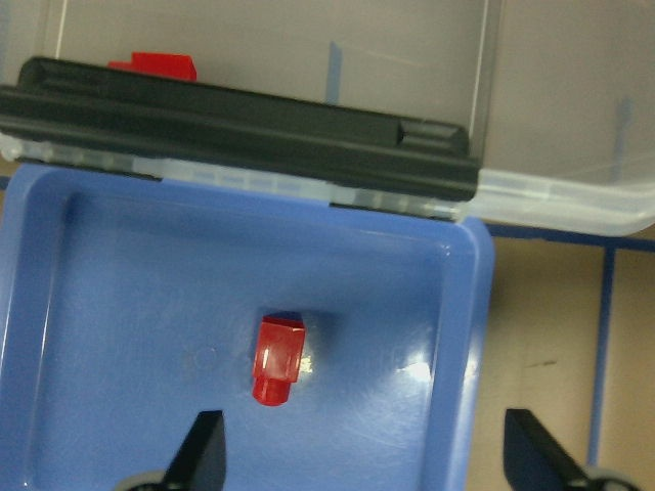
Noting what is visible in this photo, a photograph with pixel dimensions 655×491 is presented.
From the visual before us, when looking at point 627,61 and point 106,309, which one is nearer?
point 106,309

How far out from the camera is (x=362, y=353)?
0.357 meters

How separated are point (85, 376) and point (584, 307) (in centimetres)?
38.3

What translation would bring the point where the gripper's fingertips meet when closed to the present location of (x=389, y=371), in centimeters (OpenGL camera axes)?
(3.2, -3.8, -19.9)

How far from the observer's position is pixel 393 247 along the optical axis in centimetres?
36.0

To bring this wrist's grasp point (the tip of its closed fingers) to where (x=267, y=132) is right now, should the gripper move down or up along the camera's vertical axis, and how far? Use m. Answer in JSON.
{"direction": "up", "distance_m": 0.101}

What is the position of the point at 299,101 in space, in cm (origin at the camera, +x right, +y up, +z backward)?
(-1.3, 5.7, -18.9)

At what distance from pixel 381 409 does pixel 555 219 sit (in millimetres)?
215

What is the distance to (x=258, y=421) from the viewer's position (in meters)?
0.347

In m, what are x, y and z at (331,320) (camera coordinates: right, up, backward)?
(-0.001, -0.057, -0.354)

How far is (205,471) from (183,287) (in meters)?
0.231

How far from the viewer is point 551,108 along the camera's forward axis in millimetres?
380

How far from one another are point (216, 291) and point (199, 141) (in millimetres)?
186

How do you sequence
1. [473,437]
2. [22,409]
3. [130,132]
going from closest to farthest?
[130,132], [22,409], [473,437]

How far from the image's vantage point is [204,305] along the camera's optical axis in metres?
0.342

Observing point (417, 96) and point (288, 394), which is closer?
point (288, 394)

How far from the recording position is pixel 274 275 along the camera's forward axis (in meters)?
0.349

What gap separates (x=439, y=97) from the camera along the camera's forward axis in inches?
14.46

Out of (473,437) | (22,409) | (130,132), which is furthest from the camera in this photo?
(473,437)

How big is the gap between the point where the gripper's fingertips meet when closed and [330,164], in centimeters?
9.3

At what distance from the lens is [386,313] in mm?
360

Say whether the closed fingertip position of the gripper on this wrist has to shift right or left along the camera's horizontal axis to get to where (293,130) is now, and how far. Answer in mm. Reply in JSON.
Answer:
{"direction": "left", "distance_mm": 27}

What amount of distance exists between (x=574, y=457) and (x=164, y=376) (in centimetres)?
32.7

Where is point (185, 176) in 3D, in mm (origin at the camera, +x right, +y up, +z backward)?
(-58, 27, -187)

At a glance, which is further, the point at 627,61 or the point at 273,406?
the point at 627,61

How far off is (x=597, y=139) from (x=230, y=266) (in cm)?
31.0

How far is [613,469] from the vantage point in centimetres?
38.4
